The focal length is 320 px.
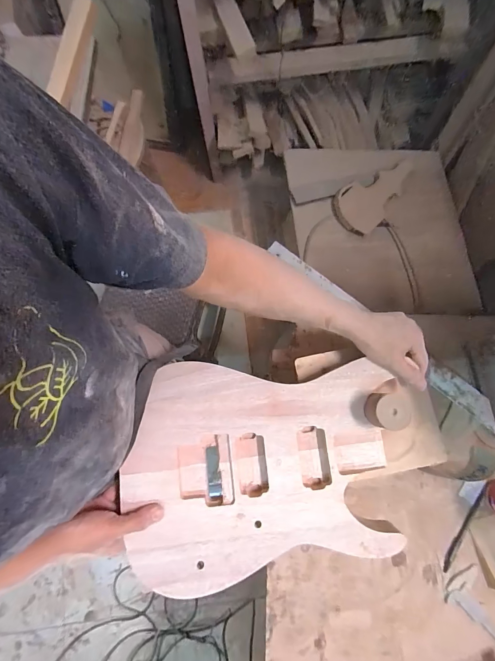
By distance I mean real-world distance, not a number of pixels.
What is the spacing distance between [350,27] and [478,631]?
1.57 metres

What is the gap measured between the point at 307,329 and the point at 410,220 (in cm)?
84.0

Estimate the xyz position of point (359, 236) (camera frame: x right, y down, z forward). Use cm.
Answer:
(38.8, -32.3, 110.1)

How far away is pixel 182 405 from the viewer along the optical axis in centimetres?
47.5

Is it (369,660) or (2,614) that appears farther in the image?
(2,614)

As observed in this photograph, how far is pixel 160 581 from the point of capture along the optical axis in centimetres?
42.7

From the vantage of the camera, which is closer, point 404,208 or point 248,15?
point 248,15

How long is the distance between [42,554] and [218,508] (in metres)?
0.21

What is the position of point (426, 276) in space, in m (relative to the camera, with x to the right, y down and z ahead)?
(0.678, -0.207, 1.208)

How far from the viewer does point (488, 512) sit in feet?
1.98

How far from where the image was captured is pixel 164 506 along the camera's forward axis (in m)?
0.44

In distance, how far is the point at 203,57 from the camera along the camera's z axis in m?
1.01

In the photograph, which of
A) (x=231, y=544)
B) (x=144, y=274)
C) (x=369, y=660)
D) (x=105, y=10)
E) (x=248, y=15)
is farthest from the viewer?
(x=105, y=10)

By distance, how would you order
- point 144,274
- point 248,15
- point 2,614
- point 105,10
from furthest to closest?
point 2,614
point 105,10
point 248,15
point 144,274

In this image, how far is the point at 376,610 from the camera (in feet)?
1.91

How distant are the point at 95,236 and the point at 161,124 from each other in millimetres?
1469

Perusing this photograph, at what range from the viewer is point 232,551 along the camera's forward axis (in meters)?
0.43

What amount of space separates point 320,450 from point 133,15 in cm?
144.4

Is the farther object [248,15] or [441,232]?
[441,232]

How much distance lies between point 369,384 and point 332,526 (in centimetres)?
19.9

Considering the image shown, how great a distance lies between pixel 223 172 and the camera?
1.55 meters

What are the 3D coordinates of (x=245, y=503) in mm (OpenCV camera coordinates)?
(-2, 236, 443)

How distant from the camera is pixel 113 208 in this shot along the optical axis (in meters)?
0.22
